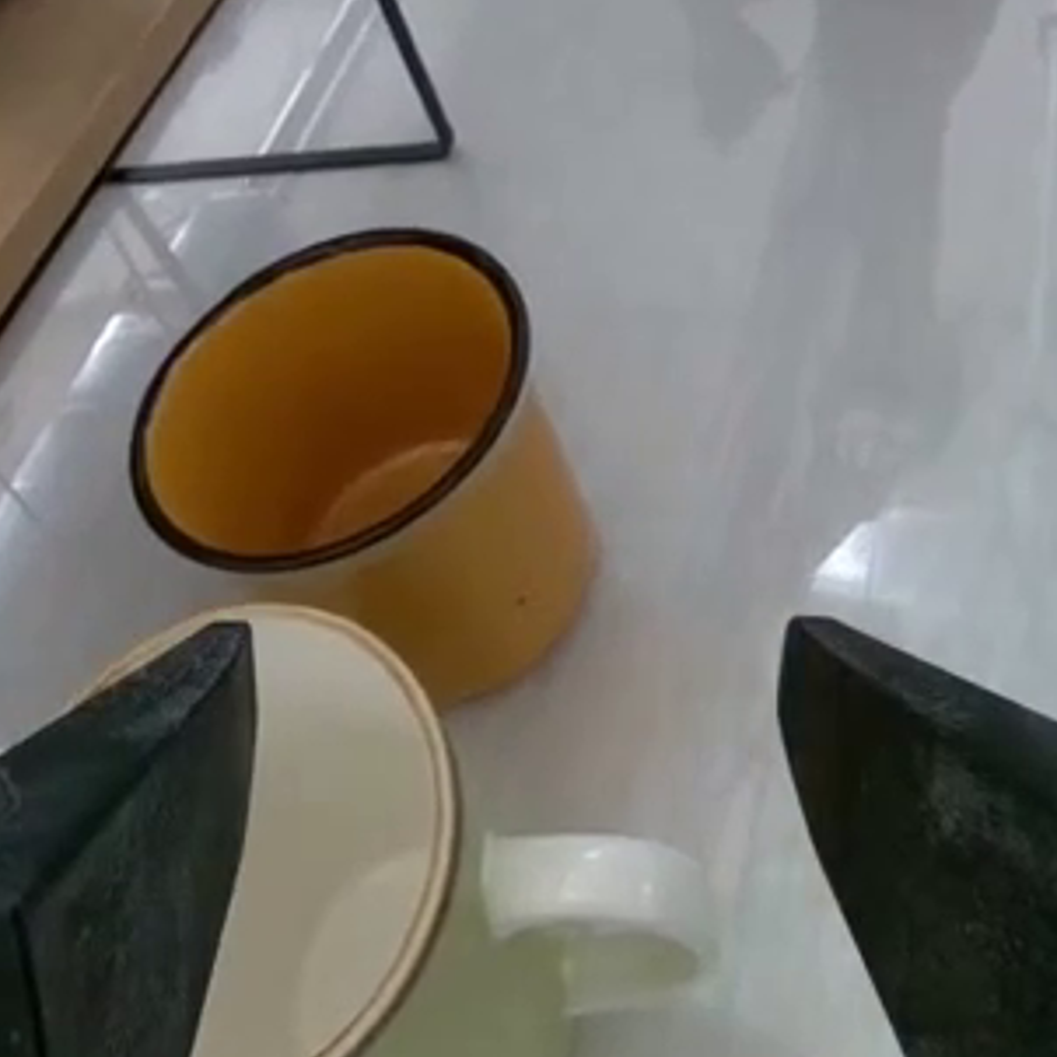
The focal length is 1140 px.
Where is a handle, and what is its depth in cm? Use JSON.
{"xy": [603, 894], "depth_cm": 18.9}
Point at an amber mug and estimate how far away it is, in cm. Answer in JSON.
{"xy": [355, 477], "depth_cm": 37.7}
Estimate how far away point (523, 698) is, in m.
0.333
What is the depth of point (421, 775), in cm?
19.7
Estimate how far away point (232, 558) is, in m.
0.270
